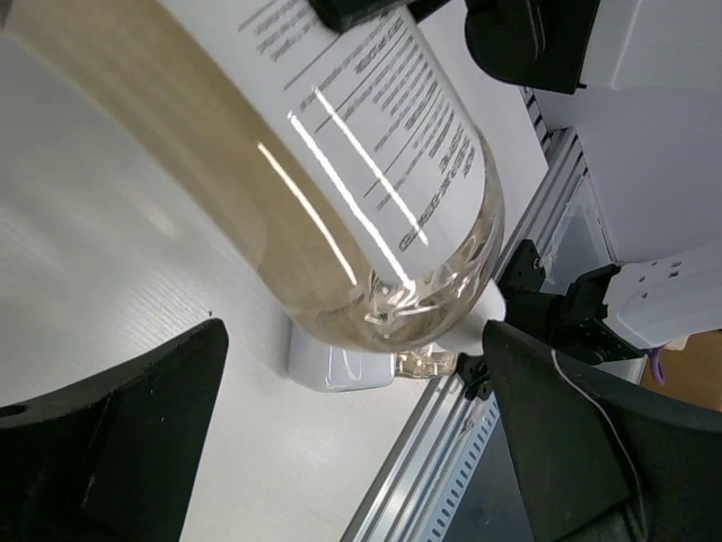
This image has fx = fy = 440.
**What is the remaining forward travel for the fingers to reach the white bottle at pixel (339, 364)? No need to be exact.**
Looks like 7 cm.

